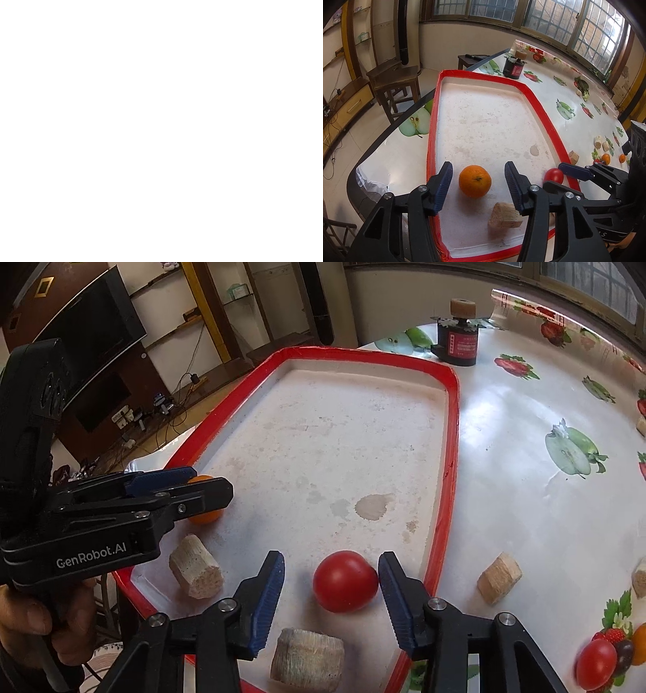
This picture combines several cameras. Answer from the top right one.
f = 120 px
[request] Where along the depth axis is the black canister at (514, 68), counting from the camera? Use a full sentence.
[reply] As far as I can tell, the black canister at (514, 68) is 12.6 inches from the camera.
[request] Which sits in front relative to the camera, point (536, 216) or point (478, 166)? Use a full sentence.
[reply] Checking point (536, 216) against point (478, 166), the one with less depth is point (536, 216).
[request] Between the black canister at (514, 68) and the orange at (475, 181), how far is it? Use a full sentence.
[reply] As the crow flies, the orange at (475, 181) to the black canister at (514, 68) is 13.1 inches.
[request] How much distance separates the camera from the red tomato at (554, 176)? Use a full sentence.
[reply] The distance from the camera to the red tomato at (554, 176) is 5.6 inches.
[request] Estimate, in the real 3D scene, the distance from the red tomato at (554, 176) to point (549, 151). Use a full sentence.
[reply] A string stretched from the red tomato at (554, 176) to point (549, 151) would measure 2.7 inches.
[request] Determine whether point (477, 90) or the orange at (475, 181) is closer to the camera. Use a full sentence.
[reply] The nearer to the camera, of point (477, 90) and the orange at (475, 181), is the orange at (475, 181).
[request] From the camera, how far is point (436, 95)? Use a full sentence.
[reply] Relative to the camera, point (436, 95) sits at a depth of 6.9 inches.
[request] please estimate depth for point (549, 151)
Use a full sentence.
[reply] Point (549, 151) sits 7.9 inches from the camera.
